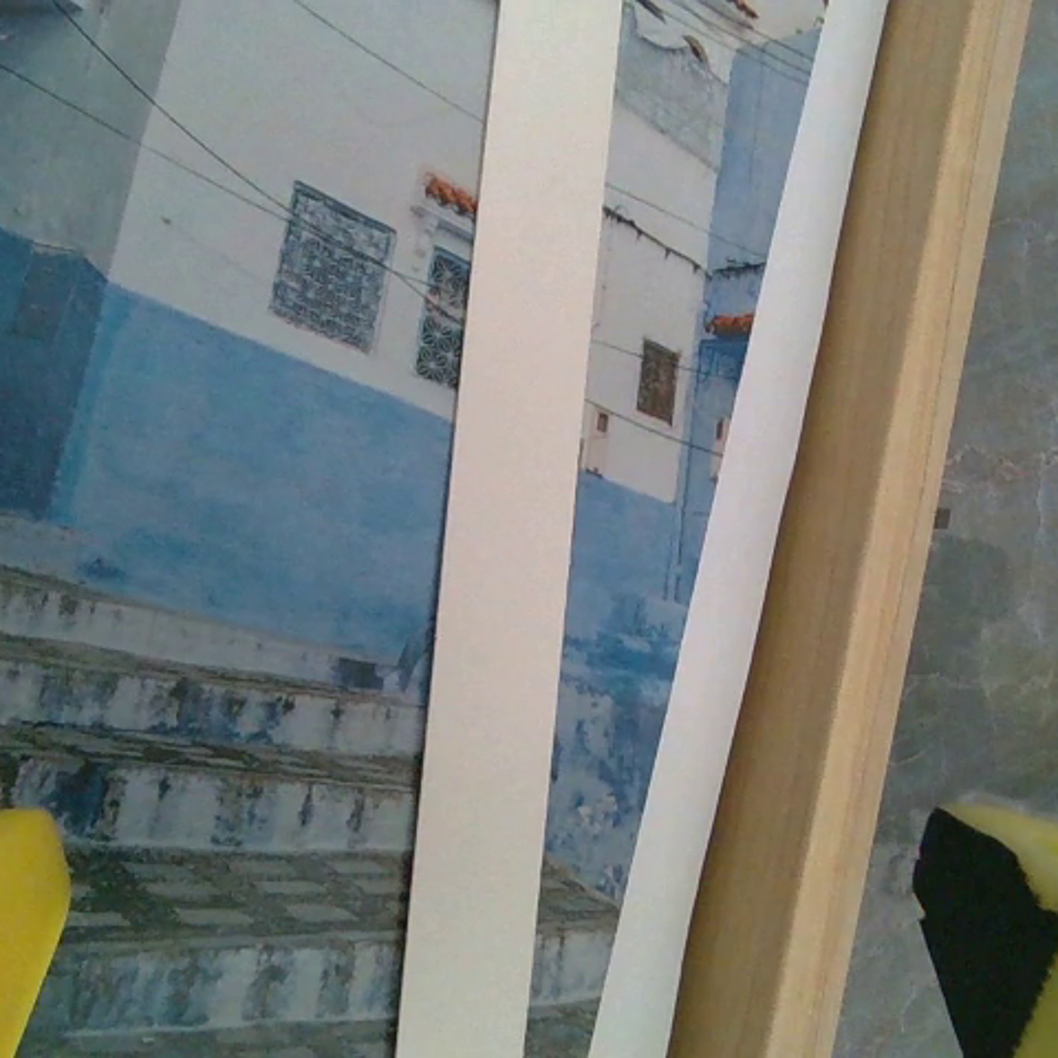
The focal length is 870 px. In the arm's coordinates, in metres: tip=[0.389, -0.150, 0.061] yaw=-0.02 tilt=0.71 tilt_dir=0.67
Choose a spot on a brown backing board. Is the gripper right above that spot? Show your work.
Brown backing board: at (787, 854)
Spot straight below the gripper: (327, 754)
Gap right in the image ≈ 0.080 m
Gap up in the image ≈ -0.026 m
Image right, in the arm's axes = (cos(yaw), sin(yaw)) = (cos(-0.02), sin(-0.02)) = (1.000, -0.020)
Image up, in the arm's axes = (-sin(yaw), cos(yaw)) = (0.020, 1.000)
Move = gap right · image right + gap up · image up = 0.080 · (1.000, -0.020) + (-0.026) · (0.020, 1.000) = (0.079, -0.028) m
Goal = tip + move = (0.389, -0.150) + (0.079, -0.028) = (0.468, -0.178) m
Length of the move = √(0.079² + (-0.028)²) = 0.084 m
Lined up (within 0.02 m)? 0.084 ≥ 0.02, so no
